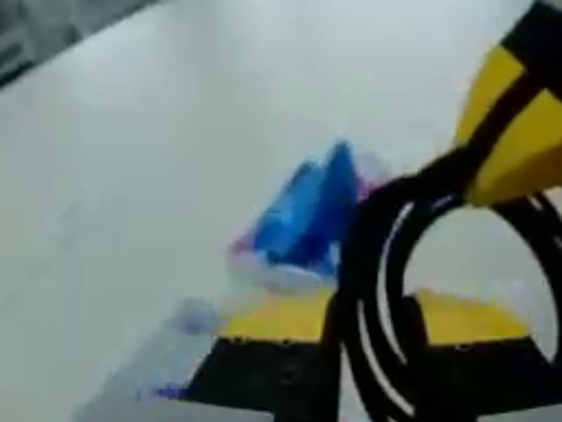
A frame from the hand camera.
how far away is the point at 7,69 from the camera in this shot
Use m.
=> 2.266 meters
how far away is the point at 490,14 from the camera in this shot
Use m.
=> 0.678 meters
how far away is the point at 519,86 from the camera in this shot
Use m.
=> 0.136 meters
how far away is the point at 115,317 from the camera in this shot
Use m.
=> 0.354 meters
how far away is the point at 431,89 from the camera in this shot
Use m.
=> 0.523 meters
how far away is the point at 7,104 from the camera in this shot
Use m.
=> 0.798 meters
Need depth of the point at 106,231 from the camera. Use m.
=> 0.441 meters
